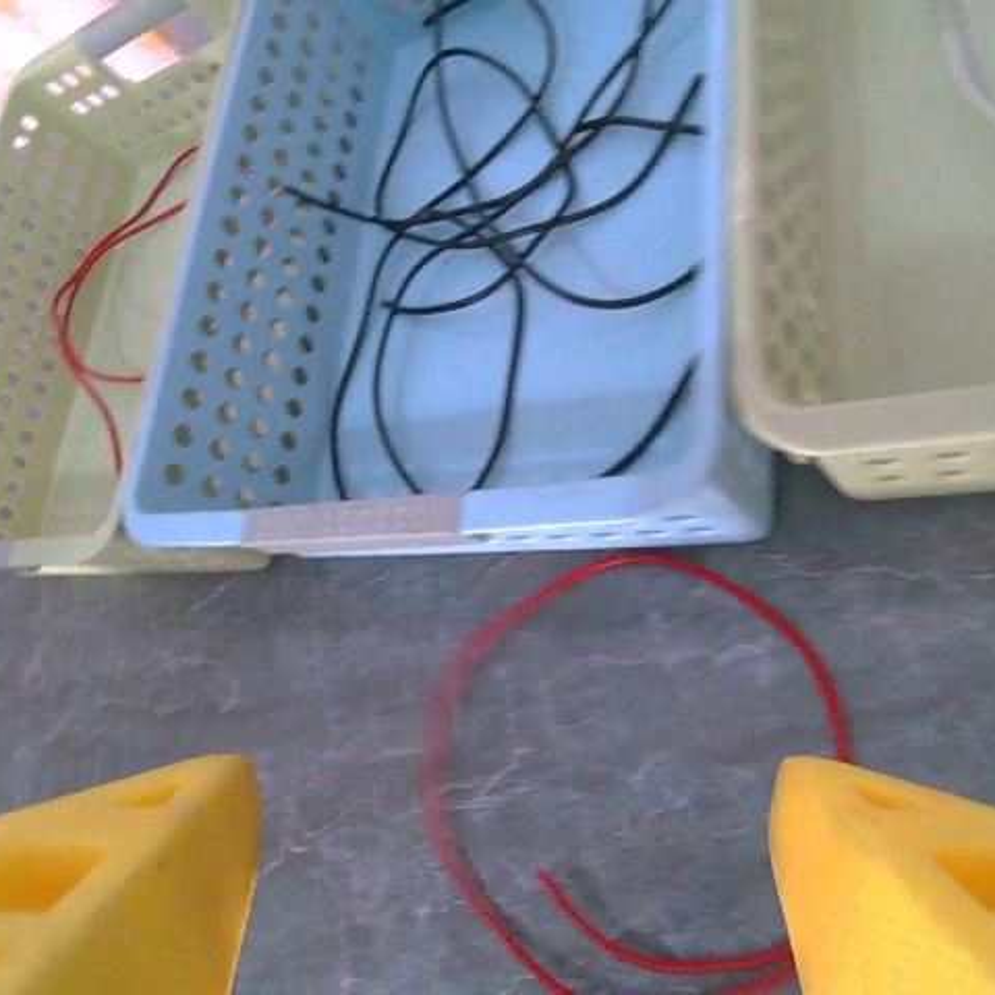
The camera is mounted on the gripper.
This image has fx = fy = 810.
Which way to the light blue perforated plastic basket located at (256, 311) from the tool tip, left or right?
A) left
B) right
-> A)
